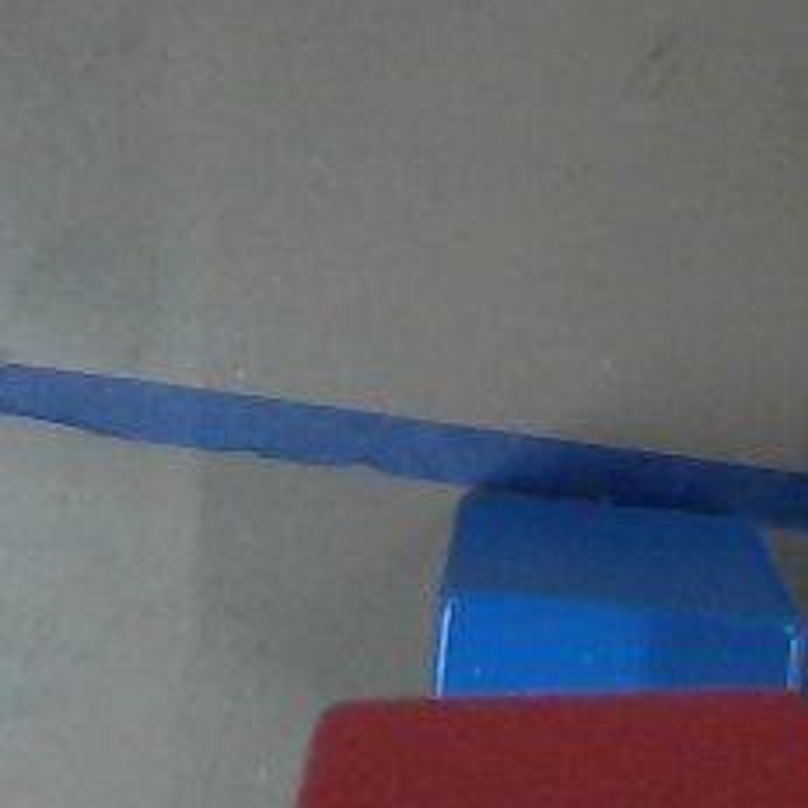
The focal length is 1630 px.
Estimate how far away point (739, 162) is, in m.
0.249
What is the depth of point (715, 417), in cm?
25.9
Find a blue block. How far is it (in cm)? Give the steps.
Location: (568, 596)
Endpoints: (438, 594), (785, 594)
Size in the image = 785 − 438 = 347 px
Actual size ≈ 4.9 cm
Distance from the camera = focal length × actual size / size in the image = 1630 × 4.9 / 347 = 23.0 cm
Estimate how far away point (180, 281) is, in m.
0.257
